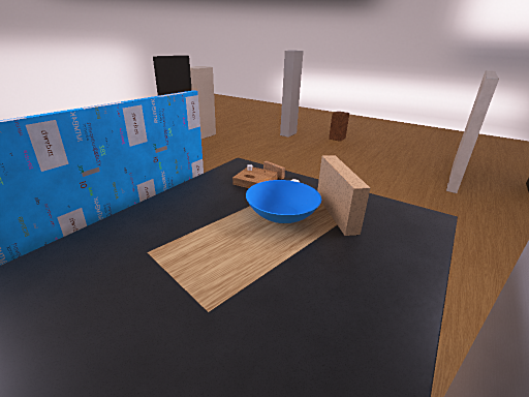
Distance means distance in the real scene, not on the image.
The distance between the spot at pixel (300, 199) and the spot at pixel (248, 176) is 19.5 centimetres.
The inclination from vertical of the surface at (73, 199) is 0 deg.
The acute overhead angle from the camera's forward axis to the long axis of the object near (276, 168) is 47 deg.
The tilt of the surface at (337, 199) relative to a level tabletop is 90 deg.
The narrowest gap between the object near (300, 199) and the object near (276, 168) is 11.6 centimetres.
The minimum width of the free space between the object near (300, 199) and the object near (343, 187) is 2.7 centimetres.
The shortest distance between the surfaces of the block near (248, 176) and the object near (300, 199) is 4.6 centimetres.
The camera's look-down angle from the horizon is 28 deg.
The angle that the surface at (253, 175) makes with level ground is 2 deg.
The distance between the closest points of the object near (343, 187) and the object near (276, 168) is 13.7 centimetres.
